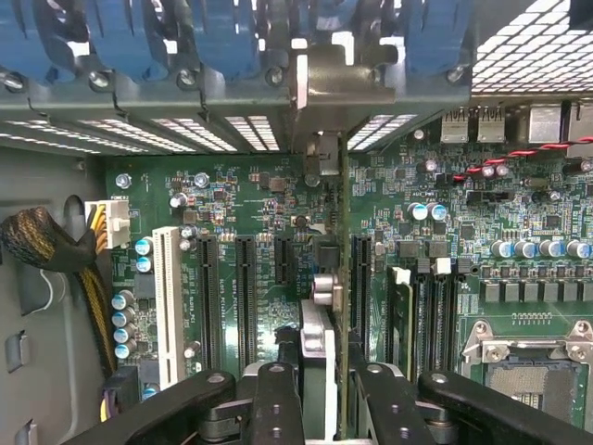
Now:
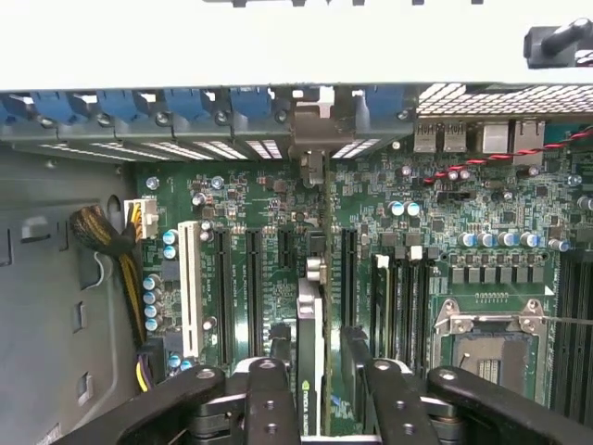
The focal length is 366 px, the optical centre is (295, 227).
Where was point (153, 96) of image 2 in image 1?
[85, 47]
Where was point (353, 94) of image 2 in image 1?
[382, 42]
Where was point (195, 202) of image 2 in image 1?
[173, 204]
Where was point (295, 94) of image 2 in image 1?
[294, 43]
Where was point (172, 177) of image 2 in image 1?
[148, 174]
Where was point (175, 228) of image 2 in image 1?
[150, 235]
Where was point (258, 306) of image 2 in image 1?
[250, 328]
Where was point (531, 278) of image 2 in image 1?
[581, 296]
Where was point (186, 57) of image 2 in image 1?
out of view
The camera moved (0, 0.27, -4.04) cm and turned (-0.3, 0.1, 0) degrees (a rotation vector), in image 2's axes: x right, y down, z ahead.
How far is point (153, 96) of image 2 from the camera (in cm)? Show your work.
Same point in image 1: (85, 47)
Lens distortion: small
With the camera's turn undone = (85, 47) rotated by (0.3, -0.1, 0) degrees = (84, 44)
Shift in x = 84 - 153 = -69 px
Pixels from centre = 84 - 295 = -211 px
Depth = (focal length × move right - pixels from centre × move ahead) / shift = (366 × 0 - (-211) × (-4.04)) / (-69) = (0 - 852.44) / (-69) = -852.44 / (-69) = 12.4 cm
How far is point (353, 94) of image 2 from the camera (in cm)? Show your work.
Same point in image 1: (382, 42)
Lens distortion: small
With the camera's turn undone = (382, 42) rotated by (0.3, -0.1, 0) degrees = (382, 40)
Shift in y = 40 - 94 = -54 px
Pixels from centre = 40 - 227 = -187 px
Depth = (focal length × move down - pixels from centre × move ahead) / shift = (366 × 0.27 - (-187) × (-4.04)) / (-54) = (98.82 - 755.48) / (-54) = -656.66 / (-54) = 12.2 cm
